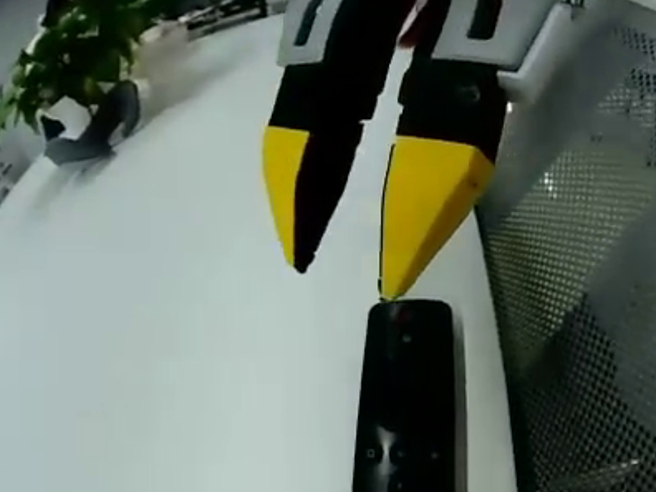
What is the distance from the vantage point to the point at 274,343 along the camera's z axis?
16.6 centimetres

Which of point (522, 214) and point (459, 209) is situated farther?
point (522, 214)

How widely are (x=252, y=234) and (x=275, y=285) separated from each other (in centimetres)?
5.0

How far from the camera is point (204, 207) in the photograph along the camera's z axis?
0.859 ft

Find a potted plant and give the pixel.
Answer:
(67, 48)

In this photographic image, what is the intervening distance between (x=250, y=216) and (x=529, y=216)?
0.589 ft

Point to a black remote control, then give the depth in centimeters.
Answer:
(408, 438), 10.6 centimeters

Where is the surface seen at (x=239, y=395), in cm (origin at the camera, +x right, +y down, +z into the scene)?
(-4.4, 6.6, 15.1)

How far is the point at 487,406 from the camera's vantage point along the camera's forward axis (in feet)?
0.394

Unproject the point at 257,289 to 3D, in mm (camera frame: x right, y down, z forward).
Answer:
(-39, 22, 192)

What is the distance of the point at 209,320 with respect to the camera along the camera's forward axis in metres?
0.185

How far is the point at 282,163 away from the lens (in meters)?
0.108

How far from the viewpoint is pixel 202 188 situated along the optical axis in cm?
28.4

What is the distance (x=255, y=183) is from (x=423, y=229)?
204mm

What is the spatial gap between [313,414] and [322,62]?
13.3 cm

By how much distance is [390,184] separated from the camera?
87 millimetres

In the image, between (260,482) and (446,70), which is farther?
(260,482)

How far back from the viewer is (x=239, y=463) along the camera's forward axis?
0.128m

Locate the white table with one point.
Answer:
(108, 403)

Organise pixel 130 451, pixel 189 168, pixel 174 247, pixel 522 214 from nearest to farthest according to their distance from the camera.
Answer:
pixel 130 451 → pixel 522 214 → pixel 174 247 → pixel 189 168
